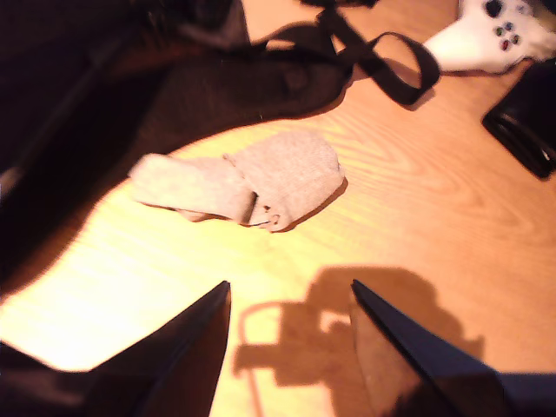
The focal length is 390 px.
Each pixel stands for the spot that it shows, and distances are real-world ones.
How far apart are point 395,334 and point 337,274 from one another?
26.1 centimetres

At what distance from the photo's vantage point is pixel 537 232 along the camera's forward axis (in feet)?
1.309

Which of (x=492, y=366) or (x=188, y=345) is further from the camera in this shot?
(x=492, y=366)

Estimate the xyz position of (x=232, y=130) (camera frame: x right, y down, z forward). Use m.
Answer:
(-0.049, -0.076, 0.371)

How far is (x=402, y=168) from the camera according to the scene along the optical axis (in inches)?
15.54

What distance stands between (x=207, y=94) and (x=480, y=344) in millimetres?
335

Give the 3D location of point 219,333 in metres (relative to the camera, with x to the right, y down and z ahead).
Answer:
(-0.019, 0.035, 0.114)

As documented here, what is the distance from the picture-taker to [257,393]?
31.1cm

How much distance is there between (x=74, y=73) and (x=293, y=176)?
0.577ft

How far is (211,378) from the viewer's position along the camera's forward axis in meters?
0.109

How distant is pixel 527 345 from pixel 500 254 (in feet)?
0.281

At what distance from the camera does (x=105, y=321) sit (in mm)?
307

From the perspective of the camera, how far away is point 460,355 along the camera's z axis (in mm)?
85

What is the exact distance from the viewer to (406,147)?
0.402 meters

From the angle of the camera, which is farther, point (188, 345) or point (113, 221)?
point (113, 221)

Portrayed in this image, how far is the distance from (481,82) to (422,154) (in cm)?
12.4

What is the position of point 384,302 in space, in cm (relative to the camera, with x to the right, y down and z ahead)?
(2.9, 2.6, 11.2)

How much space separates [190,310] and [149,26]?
0.282m

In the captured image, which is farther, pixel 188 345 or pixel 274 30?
pixel 274 30

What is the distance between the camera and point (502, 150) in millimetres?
421

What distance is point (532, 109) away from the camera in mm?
412
